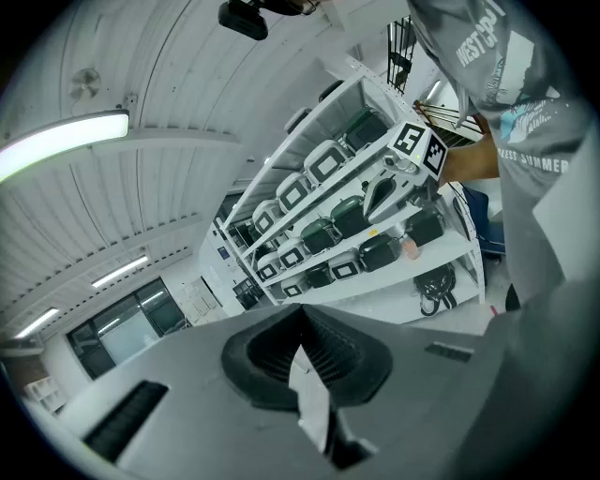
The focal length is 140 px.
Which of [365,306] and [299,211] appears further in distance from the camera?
[365,306]

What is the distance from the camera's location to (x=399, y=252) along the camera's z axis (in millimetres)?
1082

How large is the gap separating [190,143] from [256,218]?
3.622 feet

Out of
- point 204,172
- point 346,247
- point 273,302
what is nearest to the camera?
point 346,247

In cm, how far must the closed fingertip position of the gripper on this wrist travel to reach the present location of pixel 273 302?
172.9

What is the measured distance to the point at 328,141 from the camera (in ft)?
2.774

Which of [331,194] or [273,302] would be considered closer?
[331,194]

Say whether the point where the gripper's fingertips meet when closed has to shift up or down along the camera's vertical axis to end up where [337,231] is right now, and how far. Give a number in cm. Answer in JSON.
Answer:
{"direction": "up", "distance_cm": 11.5}

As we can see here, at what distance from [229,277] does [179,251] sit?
1.773 meters

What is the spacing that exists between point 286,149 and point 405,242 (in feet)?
3.644

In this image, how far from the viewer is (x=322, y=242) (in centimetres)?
113.5

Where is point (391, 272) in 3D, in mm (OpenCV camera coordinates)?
(694, 261, 987)

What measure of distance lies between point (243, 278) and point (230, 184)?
3.413 meters

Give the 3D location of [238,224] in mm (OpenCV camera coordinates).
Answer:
(-2901, -661, 6131)

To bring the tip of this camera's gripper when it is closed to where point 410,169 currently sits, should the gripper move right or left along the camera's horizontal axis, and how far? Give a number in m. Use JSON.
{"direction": "right", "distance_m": 0.172}

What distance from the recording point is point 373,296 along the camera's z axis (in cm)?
143.1

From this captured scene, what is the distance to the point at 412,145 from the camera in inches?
6.60

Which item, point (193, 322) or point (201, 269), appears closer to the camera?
point (193, 322)

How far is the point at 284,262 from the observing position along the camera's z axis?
54.21 inches

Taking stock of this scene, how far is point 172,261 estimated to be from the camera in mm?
3241

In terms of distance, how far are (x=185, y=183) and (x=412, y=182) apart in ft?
8.747

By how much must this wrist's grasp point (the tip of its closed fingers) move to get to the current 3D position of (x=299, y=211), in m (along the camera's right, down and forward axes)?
(-0.028, -0.259, 0.930)

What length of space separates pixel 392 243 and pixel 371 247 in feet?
0.573

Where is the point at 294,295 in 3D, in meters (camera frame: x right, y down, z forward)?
(-0.090, 0.690, 1.648)

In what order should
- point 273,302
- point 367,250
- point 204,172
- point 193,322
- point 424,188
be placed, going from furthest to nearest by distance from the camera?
point 193,322 > point 204,172 > point 273,302 > point 367,250 > point 424,188

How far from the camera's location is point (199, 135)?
1.139 m

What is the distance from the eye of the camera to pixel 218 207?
114.19 inches
